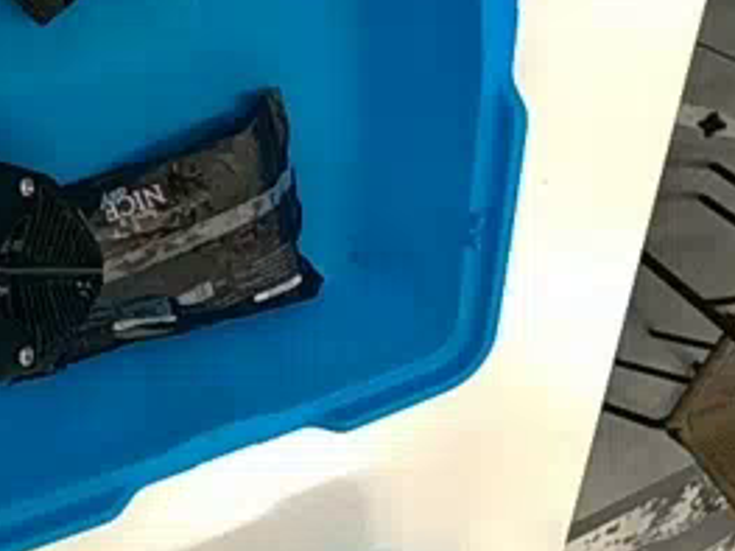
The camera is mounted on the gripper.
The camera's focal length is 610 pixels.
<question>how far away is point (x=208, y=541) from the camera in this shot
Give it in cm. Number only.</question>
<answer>35.0</answer>
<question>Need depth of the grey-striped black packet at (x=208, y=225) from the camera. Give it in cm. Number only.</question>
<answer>23.3</answer>
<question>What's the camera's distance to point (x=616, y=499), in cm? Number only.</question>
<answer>250.5</answer>
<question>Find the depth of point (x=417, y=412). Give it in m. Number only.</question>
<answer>0.390</answer>
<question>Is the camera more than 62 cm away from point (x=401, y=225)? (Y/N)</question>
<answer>N</answer>
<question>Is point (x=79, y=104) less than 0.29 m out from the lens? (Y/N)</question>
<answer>Y</answer>
